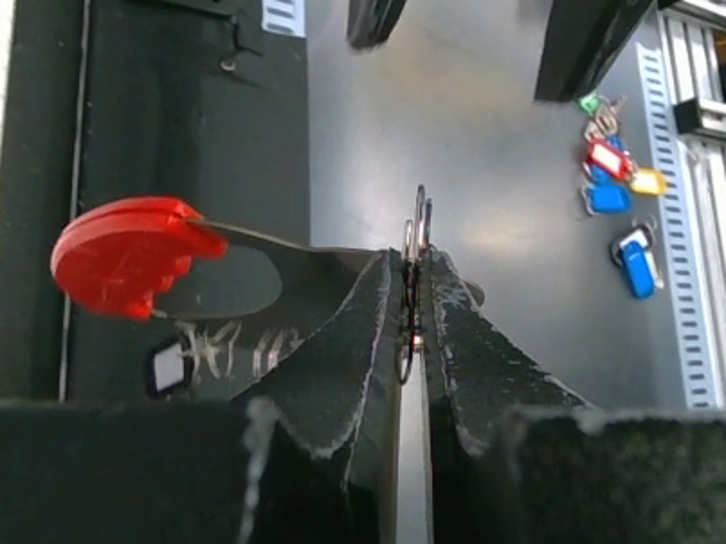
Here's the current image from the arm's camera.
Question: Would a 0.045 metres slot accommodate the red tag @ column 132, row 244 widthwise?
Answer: Yes.

